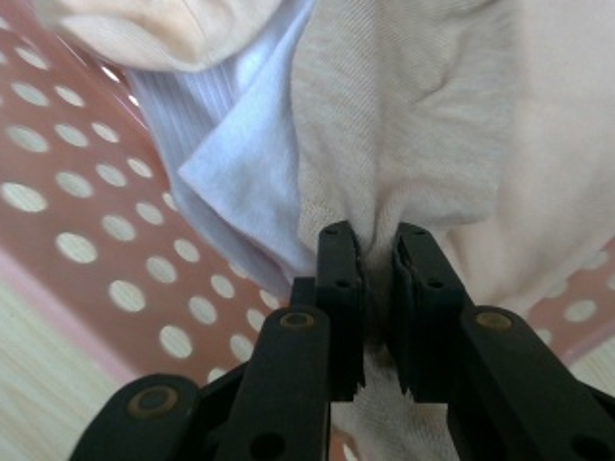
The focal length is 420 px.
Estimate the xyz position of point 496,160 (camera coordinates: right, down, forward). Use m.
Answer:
(0.054, -0.020, 0.115)

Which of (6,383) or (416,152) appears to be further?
(6,383)

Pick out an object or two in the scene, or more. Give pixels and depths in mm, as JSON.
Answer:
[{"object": "basket wall", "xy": [64, 193], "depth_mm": 104}, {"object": "pale white cloth", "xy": [227, 164], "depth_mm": 94}]

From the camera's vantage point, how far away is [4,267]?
0.082 m

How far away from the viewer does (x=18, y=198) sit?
0.303 ft

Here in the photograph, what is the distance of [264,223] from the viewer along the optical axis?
0.351ft

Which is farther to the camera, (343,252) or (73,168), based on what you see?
(73,168)

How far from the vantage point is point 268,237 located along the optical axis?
109 mm

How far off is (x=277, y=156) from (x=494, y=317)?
0.059m

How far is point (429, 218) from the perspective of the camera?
0.108 meters

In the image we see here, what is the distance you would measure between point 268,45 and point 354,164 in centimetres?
3.4

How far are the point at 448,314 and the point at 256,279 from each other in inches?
2.75

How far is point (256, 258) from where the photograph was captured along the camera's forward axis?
130 millimetres

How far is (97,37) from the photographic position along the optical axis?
0.124 meters

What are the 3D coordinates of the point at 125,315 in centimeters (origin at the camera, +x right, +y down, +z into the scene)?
(-3.9, 1.9, 9.3)

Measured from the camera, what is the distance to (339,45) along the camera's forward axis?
0.092 metres

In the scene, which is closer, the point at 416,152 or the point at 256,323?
the point at 416,152

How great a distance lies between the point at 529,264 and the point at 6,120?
5.92 inches
